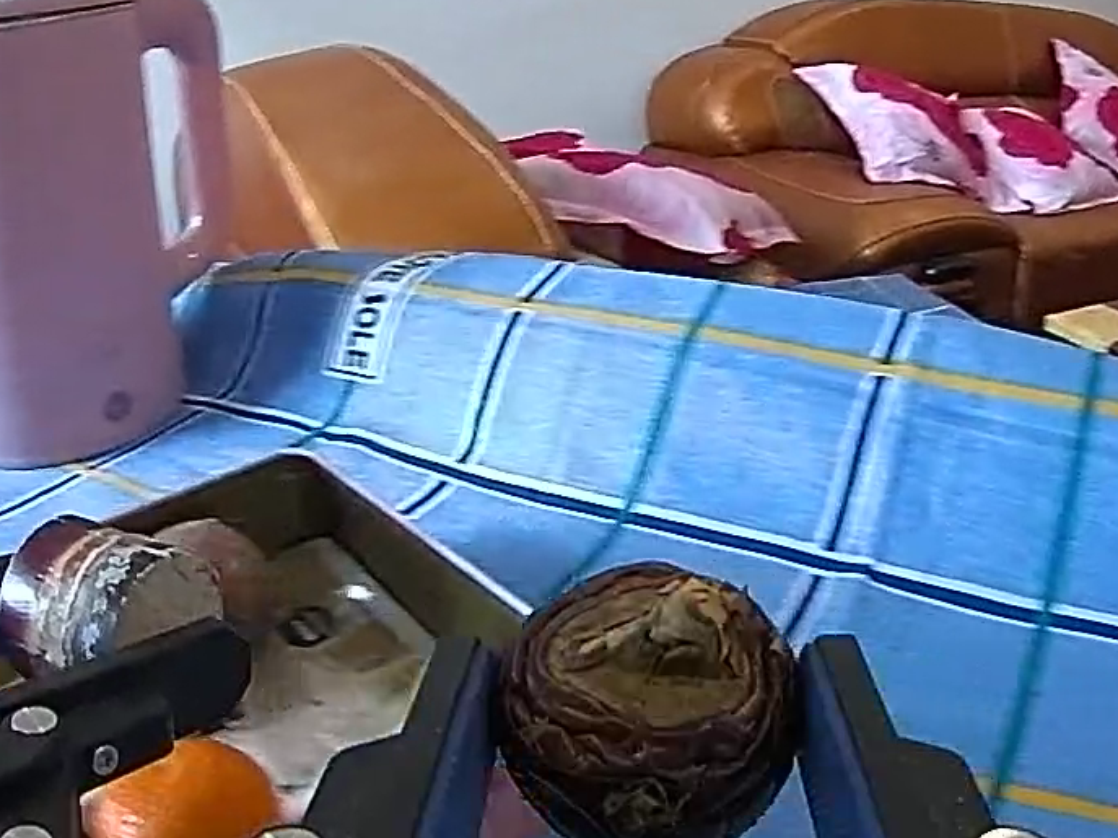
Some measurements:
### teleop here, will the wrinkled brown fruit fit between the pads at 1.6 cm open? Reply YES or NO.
NO

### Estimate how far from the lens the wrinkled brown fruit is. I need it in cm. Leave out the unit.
11

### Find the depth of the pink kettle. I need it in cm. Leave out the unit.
39

